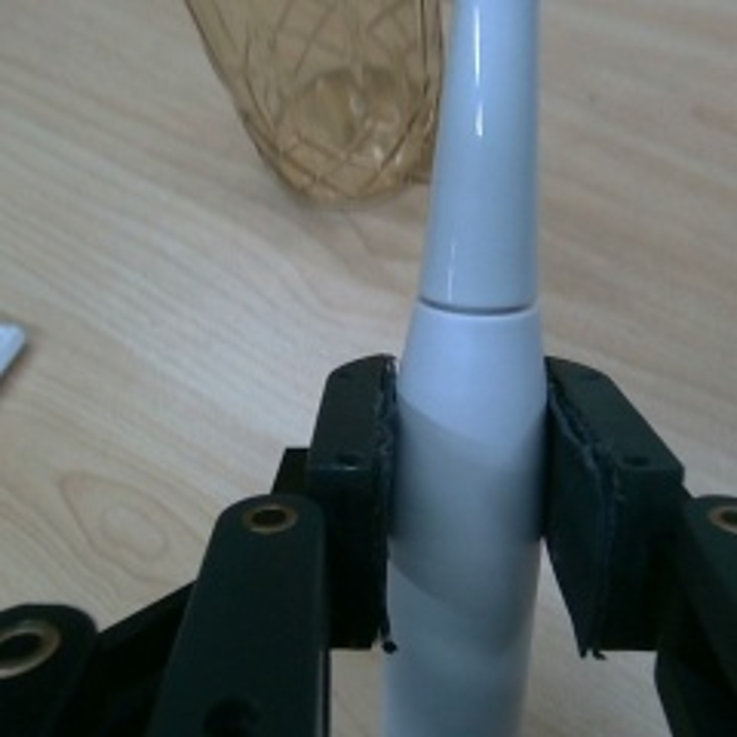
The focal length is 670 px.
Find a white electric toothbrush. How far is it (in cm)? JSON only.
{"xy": [471, 385], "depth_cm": 8.7}
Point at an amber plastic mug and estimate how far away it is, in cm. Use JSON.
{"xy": [327, 66], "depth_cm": 18.8}
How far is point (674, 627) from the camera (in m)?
0.072
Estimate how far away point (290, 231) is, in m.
0.242
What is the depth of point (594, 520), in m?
0.077
